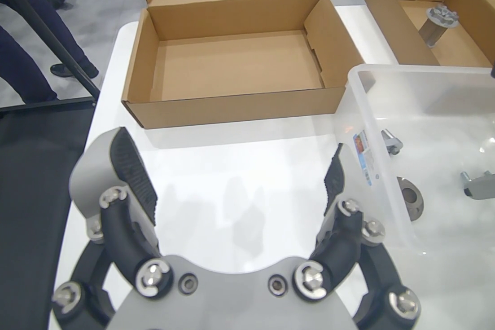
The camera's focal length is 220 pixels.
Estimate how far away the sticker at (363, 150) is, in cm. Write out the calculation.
Actual span ≈ 4.9 cm
Edges: (358, 134), (372, 177)
Span in pixels = √((372 − 358)² + (177 − 134)²) = 45 px
Distance = focal length × actual span ÷ span in pixels = 220 × 4.9 ÷ 45 = 24.0 cm
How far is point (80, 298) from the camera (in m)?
0.06
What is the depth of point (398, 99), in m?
0.29
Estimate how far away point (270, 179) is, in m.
0.28
